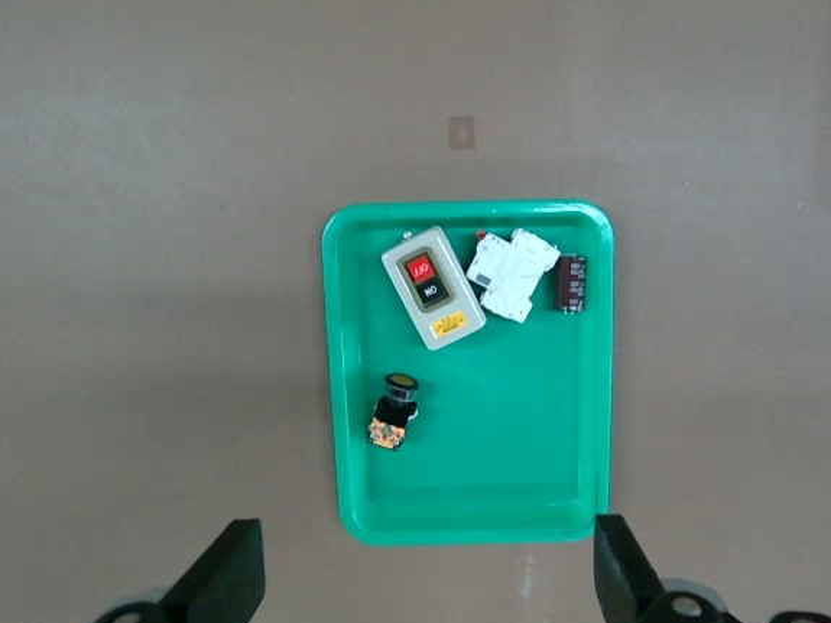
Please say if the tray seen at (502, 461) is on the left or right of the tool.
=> right
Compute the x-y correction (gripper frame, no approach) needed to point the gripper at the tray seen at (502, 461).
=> right 45 mm and down 121 mm
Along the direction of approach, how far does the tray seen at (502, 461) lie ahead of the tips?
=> 394 mm
